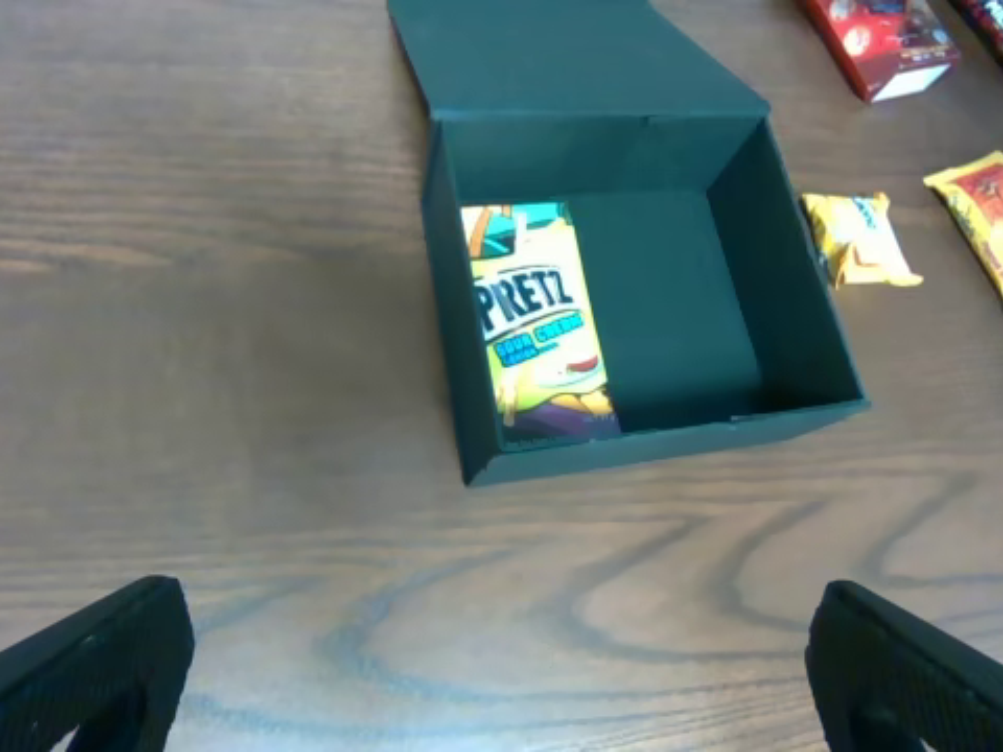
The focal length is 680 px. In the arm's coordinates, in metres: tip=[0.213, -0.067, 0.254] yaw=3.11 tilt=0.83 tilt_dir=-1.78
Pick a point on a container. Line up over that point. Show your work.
Container: at (719, 249)
Spot straight below the gripper: (388, 626)
Gap right in the image ≈ 0.204 m
Gap up in the image ≈ 0.238 m
Image right, in the arm's axes = (cos(yaw), sin(yaw)) = (cos(3.11), sin(3.11)) = (-1.000, 0.032)
Image up, in the arm's axes = (-sin(yaw), cos(yaw)) = (-0.032, -1.000)
Move = gap right × image right + gap up × image up = 0.204 × (-1.000, 0.032) + 0.238 × (-0.032, -1.000) = (-0.212, -0.231) m
Goal = tip + move = (0.213, -0.067) + (-0.212, -0.231) = (0.001, -0.298) m
Distance to move = √((-0.212)² + (-0.231)²) = 0.314 m
Already lined up (within 0.02 m)? 0.314 ≥ 0.02, so no
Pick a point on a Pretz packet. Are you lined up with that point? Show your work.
Pretz packet: at (540, 343)
Spot straight below the gripper: (388, 626)
Gap right in the image ≈ 0.071 m
Gap up in the image ≈ 0.145 m
Image right, in the arm's axes = (cos(yaw), sin(yaw)) = (cos(3.11), sin(3.11)) = (-1.000, 0.032)
Image up, in the arm's axes = (-sin(yaw), cos(yaw)) = (-0.032, -1.000)
Move = gap right × image right + gap up × image up = 0.071 × (-1.000, 0.032) + 0.145 × (-0.032, -1.000) = (-0.076, -0.143) m
Goal = tip + move = (0.213, -0.067) + (-0.076, -0.143) = (0.137, -0.210) m
Distance to move = √((-0.076)² + (-0.143)²) = 0.162 m
Lined up (within 0.02 m)? 0.162 ≥ 0.02, so no
